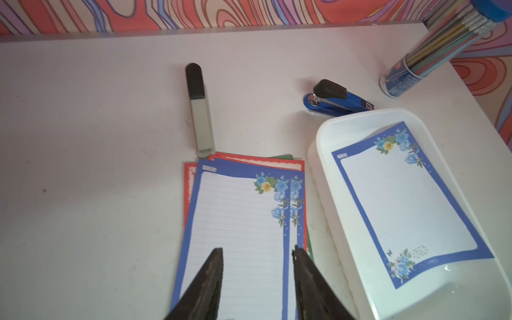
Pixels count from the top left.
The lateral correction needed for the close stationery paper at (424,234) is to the right.
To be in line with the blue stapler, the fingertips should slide 15.3 cm right.
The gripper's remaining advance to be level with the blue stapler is 32.3 cm.
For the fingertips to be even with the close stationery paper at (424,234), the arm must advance 18.8 cm.
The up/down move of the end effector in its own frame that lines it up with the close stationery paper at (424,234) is 19.8 cm down.
